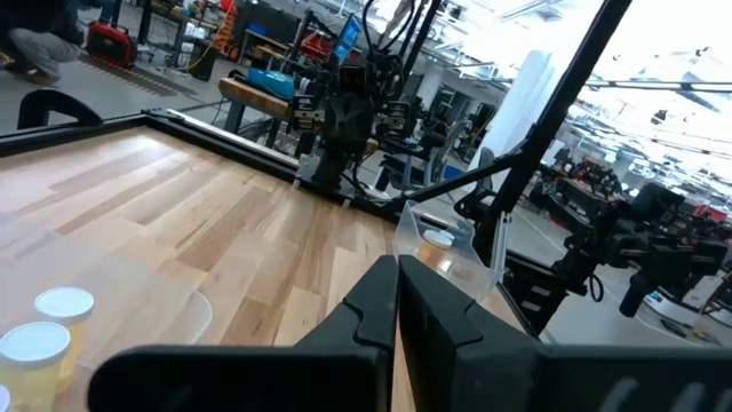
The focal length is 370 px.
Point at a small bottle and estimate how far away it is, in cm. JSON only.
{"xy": [64, 303], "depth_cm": 22.3}
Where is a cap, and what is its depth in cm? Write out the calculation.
Position in the image: (34, 345)
Endpoints: (35, 323), (35, 369)
Apparent span = 369 - 323 = 46 px
Real span ≈ 2.4 cm
Distance from the camera = focal length × real span / apparent span = 370 × 2.4 / 46 = 19.3 cm
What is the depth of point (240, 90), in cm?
169.3
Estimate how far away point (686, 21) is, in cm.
398.8
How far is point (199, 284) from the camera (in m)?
0.371
